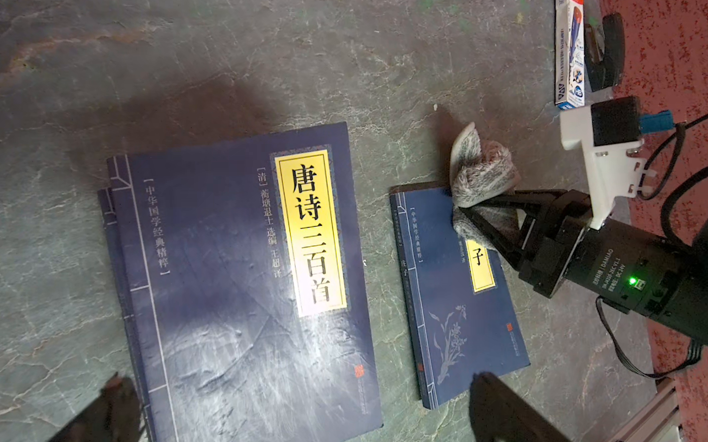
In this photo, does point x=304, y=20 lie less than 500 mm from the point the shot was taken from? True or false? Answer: True
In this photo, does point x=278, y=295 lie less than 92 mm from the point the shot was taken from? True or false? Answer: False
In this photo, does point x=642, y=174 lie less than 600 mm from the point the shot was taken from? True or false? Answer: True
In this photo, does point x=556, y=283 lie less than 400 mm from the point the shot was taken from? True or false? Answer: True
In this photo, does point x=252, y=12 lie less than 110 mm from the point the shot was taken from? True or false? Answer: False
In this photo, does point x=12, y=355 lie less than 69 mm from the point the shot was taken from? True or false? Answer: False
